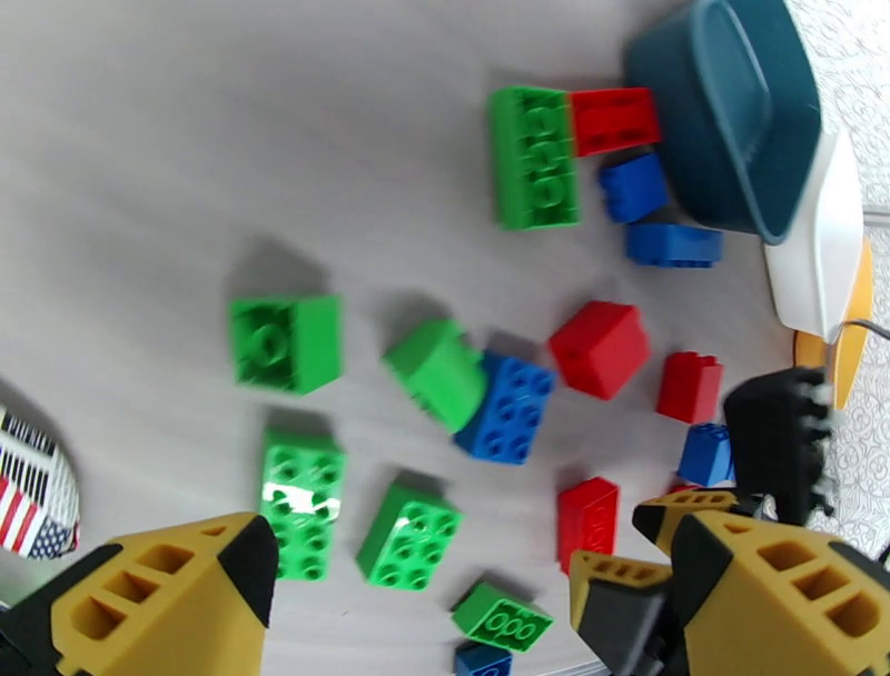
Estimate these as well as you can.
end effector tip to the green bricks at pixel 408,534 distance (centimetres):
11.4
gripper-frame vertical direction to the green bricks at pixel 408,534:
down
